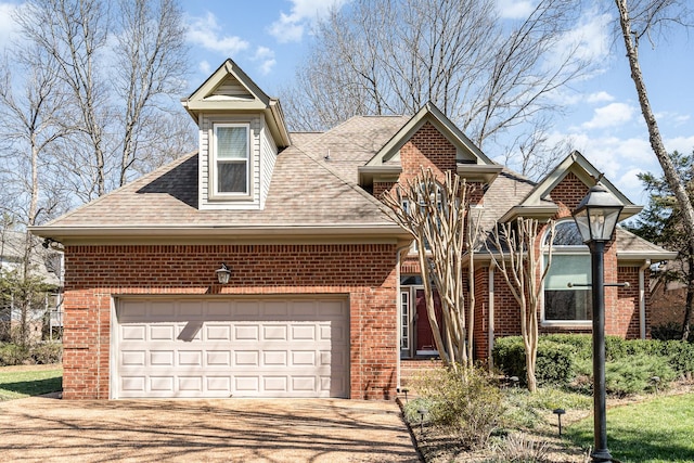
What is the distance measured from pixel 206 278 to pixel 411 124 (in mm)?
7856

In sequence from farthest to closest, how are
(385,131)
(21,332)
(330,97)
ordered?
1. (330,97)
2. (21,332)
3. (385,131)

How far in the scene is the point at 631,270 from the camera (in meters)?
17.1

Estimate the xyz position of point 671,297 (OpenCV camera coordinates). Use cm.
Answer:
(1348, 275, 2678)

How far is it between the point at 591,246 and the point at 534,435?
3.32m

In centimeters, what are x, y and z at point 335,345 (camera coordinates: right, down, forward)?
(-23, 228, 1290)

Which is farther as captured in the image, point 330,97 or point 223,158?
point 330,97

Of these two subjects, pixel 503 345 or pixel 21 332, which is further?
pixel 21 332

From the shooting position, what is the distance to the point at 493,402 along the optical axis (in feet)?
26.1

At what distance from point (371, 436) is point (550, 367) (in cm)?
560

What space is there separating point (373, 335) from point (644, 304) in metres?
8.24

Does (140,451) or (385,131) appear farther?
(385,131)

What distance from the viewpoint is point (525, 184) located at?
19719 millimetres

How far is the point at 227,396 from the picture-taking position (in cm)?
1282

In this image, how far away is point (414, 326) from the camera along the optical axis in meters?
18.3

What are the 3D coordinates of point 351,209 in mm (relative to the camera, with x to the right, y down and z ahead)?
(99, -441, 13125)

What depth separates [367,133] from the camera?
842 inches

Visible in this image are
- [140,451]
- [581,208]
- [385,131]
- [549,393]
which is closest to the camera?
[581,208]

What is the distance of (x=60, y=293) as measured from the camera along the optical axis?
3625 cm

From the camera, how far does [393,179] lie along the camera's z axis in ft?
57.9

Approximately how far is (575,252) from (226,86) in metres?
9.30

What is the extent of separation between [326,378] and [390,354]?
1382mm

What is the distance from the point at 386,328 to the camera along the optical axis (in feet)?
41.6
